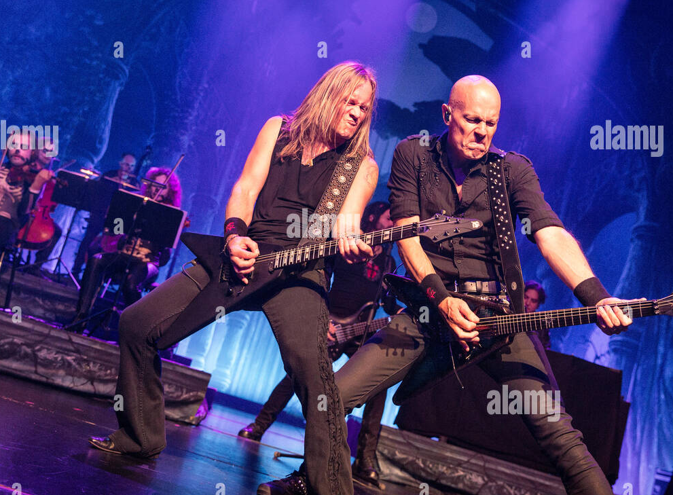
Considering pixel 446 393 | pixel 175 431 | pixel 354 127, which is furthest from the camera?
pixel 446 393

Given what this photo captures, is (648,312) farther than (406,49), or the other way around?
(406,49)

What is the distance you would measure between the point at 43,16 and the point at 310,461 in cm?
936

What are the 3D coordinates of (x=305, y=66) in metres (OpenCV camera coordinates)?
(-0.57, -3.36, 11.39)

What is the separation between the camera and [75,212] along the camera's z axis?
712 cm

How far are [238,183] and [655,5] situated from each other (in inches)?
408

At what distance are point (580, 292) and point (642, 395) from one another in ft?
30.1

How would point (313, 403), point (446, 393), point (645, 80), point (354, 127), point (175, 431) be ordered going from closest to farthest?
point (313, 403) < point (354, 127) < point (175, 431) < point (446, 393) < point (645, 80)

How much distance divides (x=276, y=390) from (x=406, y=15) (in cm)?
870

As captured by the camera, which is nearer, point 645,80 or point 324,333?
point 324,333

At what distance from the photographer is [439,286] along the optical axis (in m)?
2.87

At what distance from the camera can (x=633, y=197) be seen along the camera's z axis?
11.2 metres

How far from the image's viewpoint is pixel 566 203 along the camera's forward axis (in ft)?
37.9

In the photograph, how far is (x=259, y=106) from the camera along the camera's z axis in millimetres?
11248

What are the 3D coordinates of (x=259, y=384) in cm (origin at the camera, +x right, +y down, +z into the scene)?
(-137, 242, 1073)

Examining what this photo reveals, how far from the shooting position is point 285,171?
3010 mm

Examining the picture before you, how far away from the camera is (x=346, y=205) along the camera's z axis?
9.60ft

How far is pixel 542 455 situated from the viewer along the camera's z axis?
534cm

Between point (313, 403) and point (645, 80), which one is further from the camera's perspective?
point (645, 80)

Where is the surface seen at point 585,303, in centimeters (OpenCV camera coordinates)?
(113, 26, 279)

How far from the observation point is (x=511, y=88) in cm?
1171

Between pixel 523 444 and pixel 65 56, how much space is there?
341 inches

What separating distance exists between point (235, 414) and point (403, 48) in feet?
24.8
